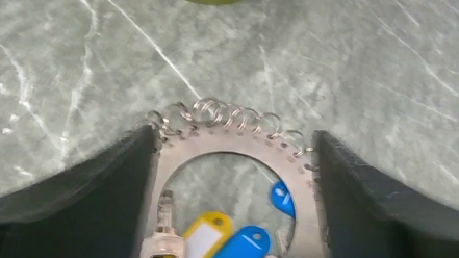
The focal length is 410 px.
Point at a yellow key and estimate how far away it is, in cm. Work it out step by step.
Location: (211, 230)
Endpoints: (183, 235), (211, 256)
Span in the image = √((211 − 183)² + (256 − 235)²) = 35 px
Real span ≈ 2.1 cm
Depth = focal length × real span / span in the image = 410 × 2.1 / 35 = 24.6 cm
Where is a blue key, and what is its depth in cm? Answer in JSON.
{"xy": [246, 249], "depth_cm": 23.8}
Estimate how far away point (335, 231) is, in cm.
11.7
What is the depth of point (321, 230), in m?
0.27
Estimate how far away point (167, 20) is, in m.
0.36
